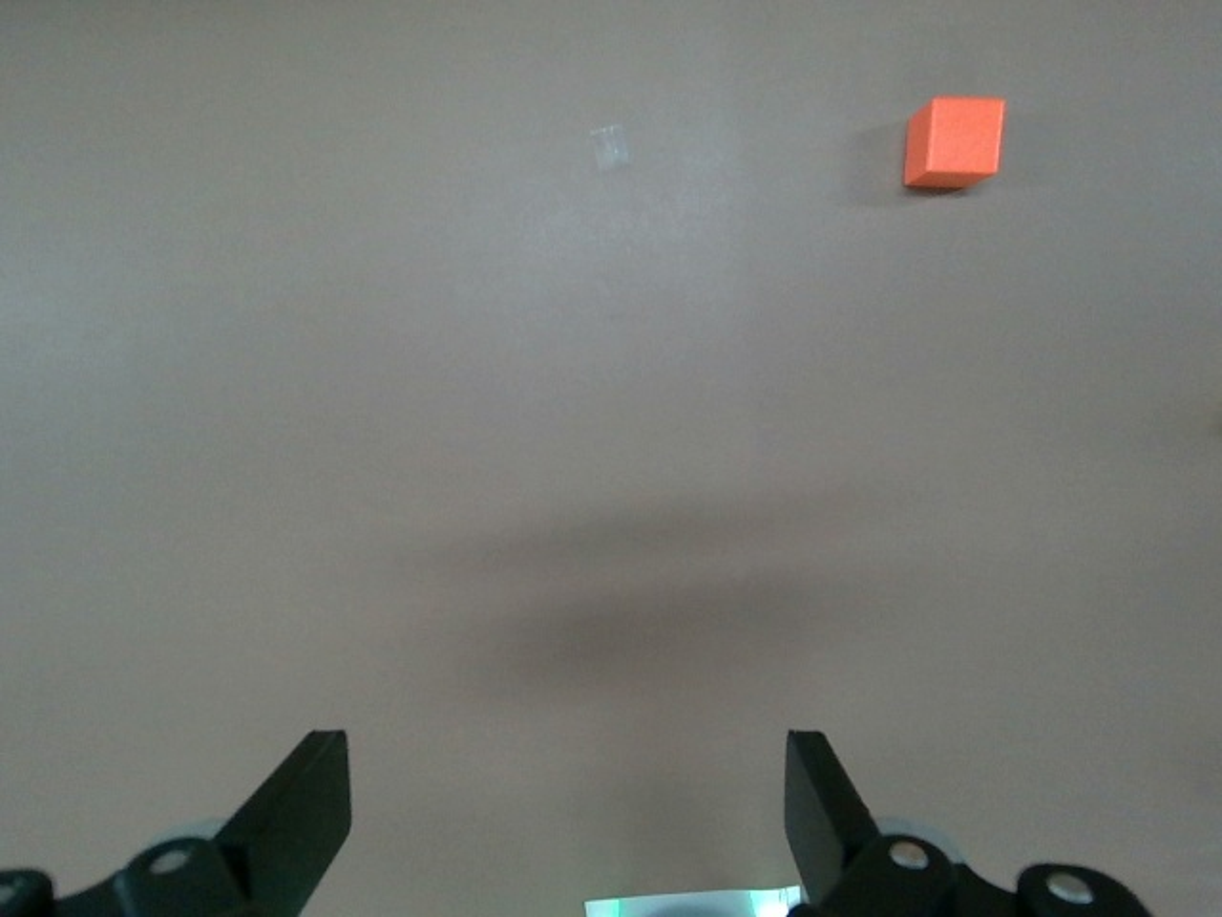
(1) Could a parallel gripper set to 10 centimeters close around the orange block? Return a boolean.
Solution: True
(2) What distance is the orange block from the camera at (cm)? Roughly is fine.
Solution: 50
